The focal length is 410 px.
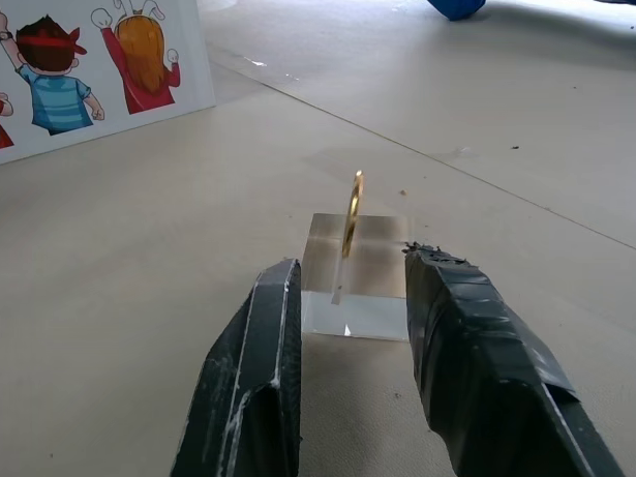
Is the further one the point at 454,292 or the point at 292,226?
the point at 292,226

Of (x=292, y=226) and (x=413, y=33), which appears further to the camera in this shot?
(x=413, y=33)

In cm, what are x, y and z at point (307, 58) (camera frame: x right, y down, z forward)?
(-0.7, -11.7, 26.5)

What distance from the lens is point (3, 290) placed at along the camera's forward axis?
0.403 feet

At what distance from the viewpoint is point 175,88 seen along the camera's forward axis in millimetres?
193

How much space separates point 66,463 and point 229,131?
0.483 ft

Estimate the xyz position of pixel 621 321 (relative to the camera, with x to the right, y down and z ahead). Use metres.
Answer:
(0.084, 0.023, 0.113)

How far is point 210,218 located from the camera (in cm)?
14.8

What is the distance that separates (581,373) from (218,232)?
114 millimetres

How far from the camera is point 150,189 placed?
0.161 m

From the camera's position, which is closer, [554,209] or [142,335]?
[142,335]

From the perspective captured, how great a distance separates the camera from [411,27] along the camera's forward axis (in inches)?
12.33

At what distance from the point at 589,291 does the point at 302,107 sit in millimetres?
155

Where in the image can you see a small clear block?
(354, 277)

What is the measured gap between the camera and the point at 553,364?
6.1 centimetres

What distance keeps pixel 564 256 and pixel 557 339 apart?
1.35 inches

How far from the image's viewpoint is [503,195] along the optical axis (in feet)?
0.518

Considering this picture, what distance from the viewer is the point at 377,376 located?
0.337 feet
